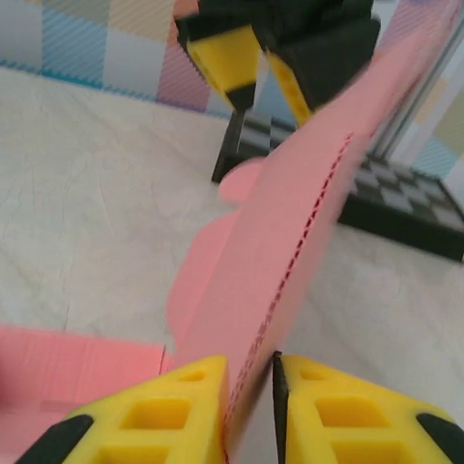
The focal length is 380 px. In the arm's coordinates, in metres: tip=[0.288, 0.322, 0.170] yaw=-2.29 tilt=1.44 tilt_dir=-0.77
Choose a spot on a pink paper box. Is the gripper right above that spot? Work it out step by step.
Pink paper box: at (14, 379)
Going straight down, the gripper lands at: (254, 376)
Error right in the picture ≈ -0.088 m
Error up in the picture ≈ 0.067 m
Picture right, in the arm's axes = (cos(yaw), sin(yaw)) = (cos(-2.29), sin(-2.29)) = (-0.659, -0.752)
Picture up, in the arm's axes = (-sin(yaw), cos(yaw)) = (0.752, -0.659)
Move = error right · picture right + error up · picture up = -0.088 · (-0.659, -0.752) + 0.067 · (0.752, -0.659) = (0.108, 0.022) m
Target = tip + move = (0.288, 0.322) + (0.108, 0.022) = (0.396, 0.344) m
Distance to move = √(0.108² + 0.022²) = 0.110 m
Lined up (within 0.02 m)? 0.110 ≥ 0.02, so no
